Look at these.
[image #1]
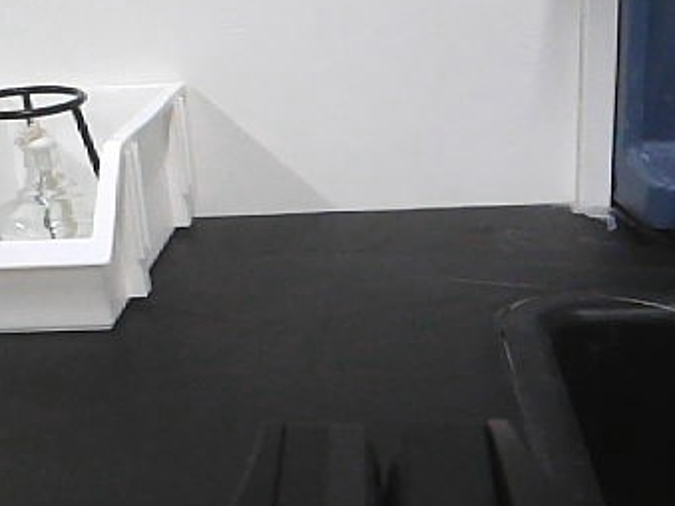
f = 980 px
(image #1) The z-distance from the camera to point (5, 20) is 773 mm.
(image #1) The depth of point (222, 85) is 782 mm.
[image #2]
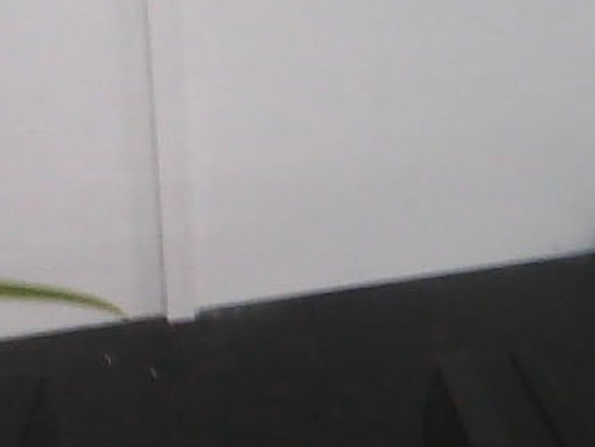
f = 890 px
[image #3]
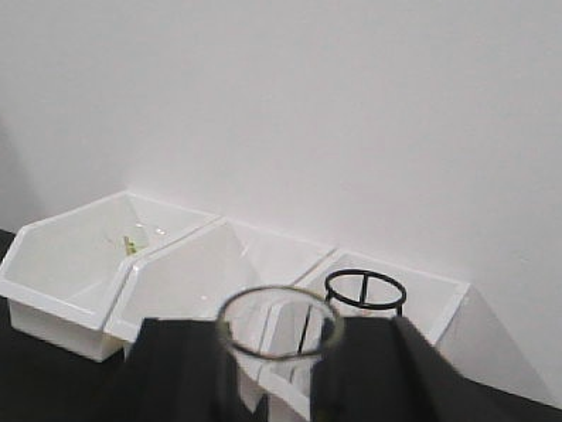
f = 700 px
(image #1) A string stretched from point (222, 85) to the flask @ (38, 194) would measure 177 mm.
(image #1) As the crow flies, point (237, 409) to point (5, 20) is 418 mm.
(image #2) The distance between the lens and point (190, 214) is 739 mm.
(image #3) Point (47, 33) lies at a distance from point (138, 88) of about 164 mm.
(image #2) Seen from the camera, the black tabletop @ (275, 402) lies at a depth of 655 mm.
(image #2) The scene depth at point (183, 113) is 701 mm.
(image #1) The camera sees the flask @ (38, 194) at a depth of 682 mm.
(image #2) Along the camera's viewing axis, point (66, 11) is 641 mm out.
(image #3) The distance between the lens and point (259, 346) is 114 mm.
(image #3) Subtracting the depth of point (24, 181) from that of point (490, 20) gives -340 mm.
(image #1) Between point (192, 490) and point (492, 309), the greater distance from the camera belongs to point (492, 309).
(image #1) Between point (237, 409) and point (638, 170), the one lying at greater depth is point (638, 170).
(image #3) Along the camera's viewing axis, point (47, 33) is 952 mm out.
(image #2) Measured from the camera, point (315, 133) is 745 mm away.
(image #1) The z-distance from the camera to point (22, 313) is 619 mm.
